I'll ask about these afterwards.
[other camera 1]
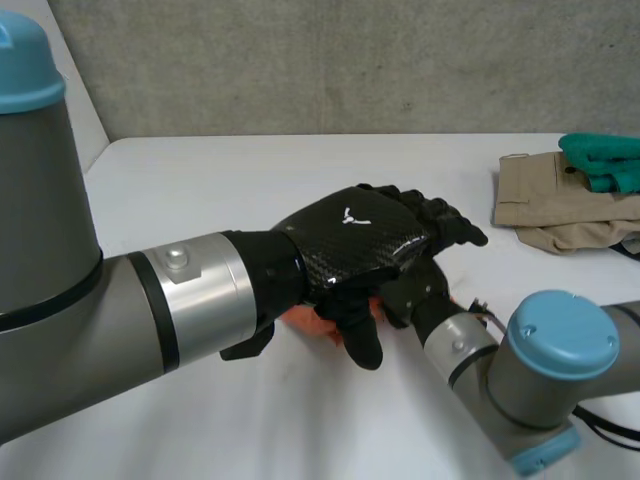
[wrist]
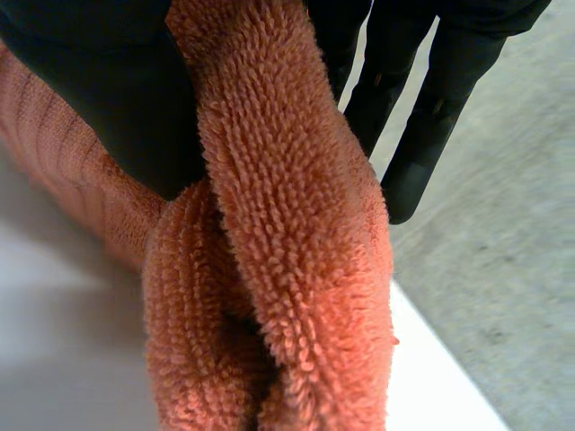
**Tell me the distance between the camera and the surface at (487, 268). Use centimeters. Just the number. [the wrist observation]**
56.0

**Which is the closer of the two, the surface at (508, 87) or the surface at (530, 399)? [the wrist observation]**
surface at (530, 399)

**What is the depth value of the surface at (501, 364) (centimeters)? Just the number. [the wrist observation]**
52.4

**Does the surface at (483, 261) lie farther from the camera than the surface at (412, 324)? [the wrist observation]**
Yes

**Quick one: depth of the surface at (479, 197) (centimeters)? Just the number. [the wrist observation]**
58.8

